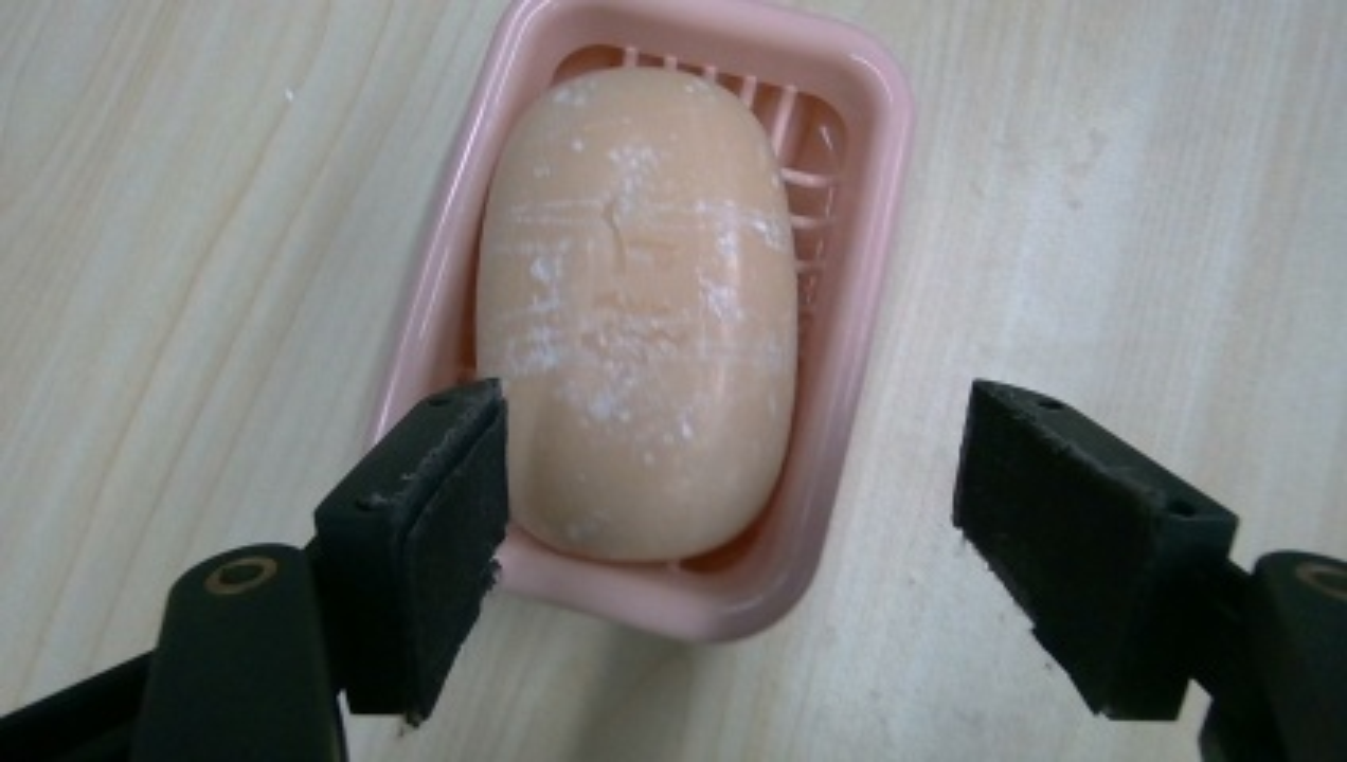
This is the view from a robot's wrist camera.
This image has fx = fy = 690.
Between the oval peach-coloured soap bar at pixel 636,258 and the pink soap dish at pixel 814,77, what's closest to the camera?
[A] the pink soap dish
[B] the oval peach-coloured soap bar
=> [B] the oval peach-coloured soap bar
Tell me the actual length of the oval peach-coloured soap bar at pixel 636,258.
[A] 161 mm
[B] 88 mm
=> [B] 88 mm
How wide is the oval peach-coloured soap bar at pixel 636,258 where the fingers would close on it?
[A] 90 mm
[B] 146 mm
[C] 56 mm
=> [C] 56 mm
